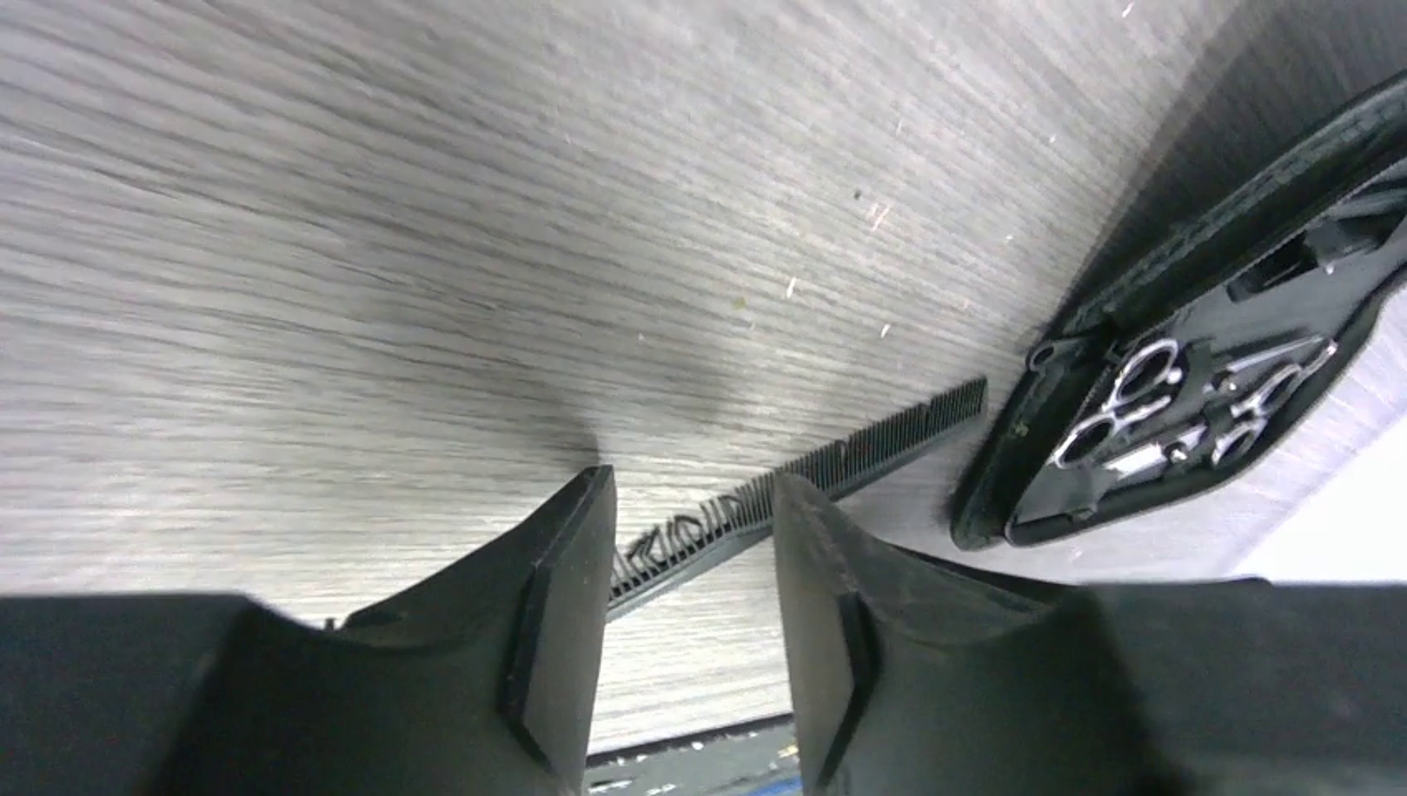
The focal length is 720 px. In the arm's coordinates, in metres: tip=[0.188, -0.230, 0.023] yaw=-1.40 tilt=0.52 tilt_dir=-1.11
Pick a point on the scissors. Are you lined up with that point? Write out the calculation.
Scissors: pixel (1150, 368)
Spot straight below the gripper: (660, 448)
Error right in the picture ≈ 0.170 m
Error up in the picture ≈ -0.032 m (measured in the arm's xy plane; from this camera angle, the point appears above the landing spot)
Picture right, in the arm's axes = (cos(yaw), sin(yaw)) = (cos(-1.40), sin(-1.40)) = (0.170, -0.985)
Picture up, in the arm's axes = (-sin(yaw), cos(yaw)) = (0.985, 0.170)
Move = error right × picture right + error up × picture up = 0.170 × (0.170, -0.985) + (-0.032) × (0.985, 0.170) = (-0.003, -0.173) m
Goal = tip + move = (0.188, -0.230) + (-0.003, -0.173) = (0.185, -0.403) m
Length of the move = √((-0.003)² + (-0.173)²) = 0.173 m
Lined up (within 0.02 m)? 0.173 ≥ 0.02, so no
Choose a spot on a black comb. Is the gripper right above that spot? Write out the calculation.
Black comb: pixel (686, 546)
Spot straight below the gripper: (660, 448)
Error right in the picture ≈ 0.006 m
Error up in the picture ≈ -0.040 m
Picture right, in the arm's axes = (cos(yaw), sin(yaw)) = (cos(-1.40), sin(-1.40)) = (0.170, -0.985)
Picture up, in the arm's axes = (-sin(yaw), cos(yaw)) = (0.985, 0.170)
Move = error right × picture right + error up × picture up = 0.006 × (0.170, -0.985) + (-0.040) × (0.985, 0.170) = (-0.038, -0.013) m
Goal = tip + move = (0.188, -0.230) + (-0.038, -0.013) = (0.150, -0.243) m
Length of the move = √((-0.038)² + (-0.013)²) = 0.040 m
Lined up (within 0.02 m)? 0.040 ≥ 0.02, so no
